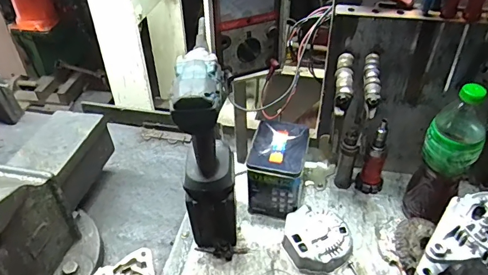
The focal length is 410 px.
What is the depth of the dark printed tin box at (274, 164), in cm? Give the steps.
Opposite edges: (281, 121), (269, 216)
Real span parallel to the image plane ~ 17.3 cm
Apparent span = sqrt((281 - 269)**2 + (216 - 121)**2) = 96 px
Distance from the camera = focal length * real span / apparent span = 410 * 17.3 / 96 = 73.9 cm
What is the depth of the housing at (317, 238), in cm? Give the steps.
Opposite edges: (281, 242), (352, 242)
Real span parallel to the image plane ~ 11.9 cm
Apparent span = 352 - 281 = 71 px
Distance from the camera = focal length * real span / apparent span = 410 * 11.9 / 71 = 68.7 cm
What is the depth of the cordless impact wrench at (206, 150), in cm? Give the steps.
Opposite edges: (200, 18), (229, 260)
Real span parallel to the image plane ~ 37.1 cm
Apparent span = sqrt((229 - 200)**2 + (260 - 18)**2) = 244 px
Distance from the camera = focal length * real span / apparent span = 410 * 37.1 / 244 = 62.3 cm
